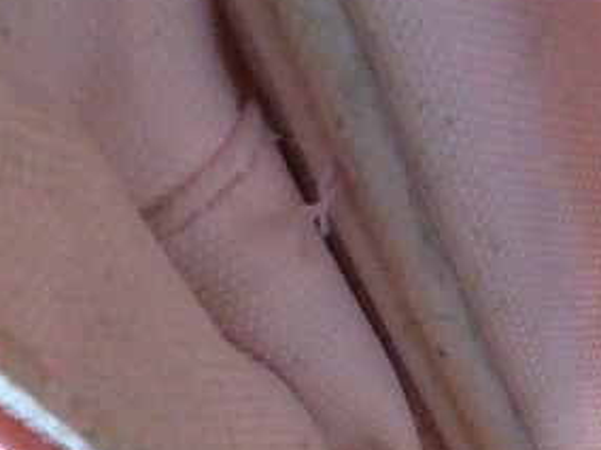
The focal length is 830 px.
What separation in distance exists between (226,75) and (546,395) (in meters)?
0.046

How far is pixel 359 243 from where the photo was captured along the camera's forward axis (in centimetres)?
7.9

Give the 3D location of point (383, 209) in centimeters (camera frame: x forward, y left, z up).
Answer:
(7.5, -0.8, 0.1)

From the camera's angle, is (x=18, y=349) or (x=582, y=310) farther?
(x=582, y=310)

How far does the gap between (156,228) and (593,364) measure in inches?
1.88

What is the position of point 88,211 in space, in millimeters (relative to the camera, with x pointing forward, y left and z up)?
(60, 15, 1)

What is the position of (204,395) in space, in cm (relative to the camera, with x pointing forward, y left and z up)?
(6.2, 0.7, -1.3)

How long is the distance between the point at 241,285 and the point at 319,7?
2.4 cm

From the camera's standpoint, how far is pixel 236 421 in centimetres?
6.3

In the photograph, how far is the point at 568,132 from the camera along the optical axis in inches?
3.00

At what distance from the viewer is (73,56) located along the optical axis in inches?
2.47

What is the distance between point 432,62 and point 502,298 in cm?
2.4

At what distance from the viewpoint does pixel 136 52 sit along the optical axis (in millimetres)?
66

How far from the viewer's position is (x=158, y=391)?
0.060m

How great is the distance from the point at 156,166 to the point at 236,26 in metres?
0.014

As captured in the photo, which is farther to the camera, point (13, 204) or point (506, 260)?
point (506, 260)

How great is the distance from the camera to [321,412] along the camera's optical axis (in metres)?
0.073

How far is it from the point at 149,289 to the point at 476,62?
3.3 cm

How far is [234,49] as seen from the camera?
2.87 inches

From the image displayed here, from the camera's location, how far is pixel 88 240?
0.195 feet
